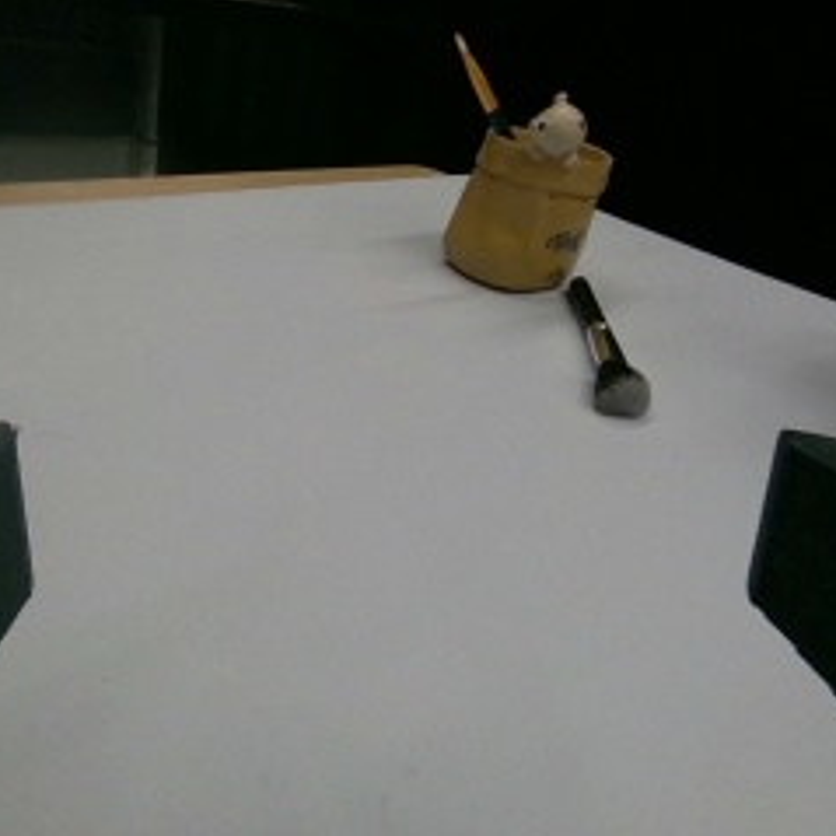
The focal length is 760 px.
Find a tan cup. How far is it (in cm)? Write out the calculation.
Position in the image: (526, 211)
Endpoints: (496, 285), (545, 157)
Size in pixels = sqrt((545 - 496)^2 + (285 - 157)^2) = 137 px
True size ≈ 7.2 cm
Distance from the camera = focal length * true size / size in pixels = 760 * 7.2 / 137 = 39.9 cm
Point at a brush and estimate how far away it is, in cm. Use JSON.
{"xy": [624, 390], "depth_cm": 32.8}
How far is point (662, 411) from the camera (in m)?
0.348
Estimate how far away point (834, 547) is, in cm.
7.8
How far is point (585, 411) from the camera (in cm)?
33.4
